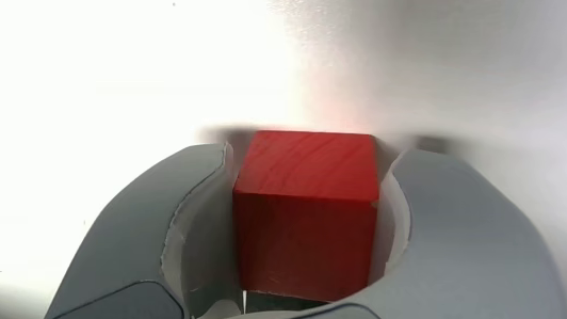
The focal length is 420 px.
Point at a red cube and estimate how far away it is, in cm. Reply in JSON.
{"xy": [307, 186], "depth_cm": 11.6}
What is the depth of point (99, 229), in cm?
8.8
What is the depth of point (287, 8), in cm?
12.4
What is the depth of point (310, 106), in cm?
13.9
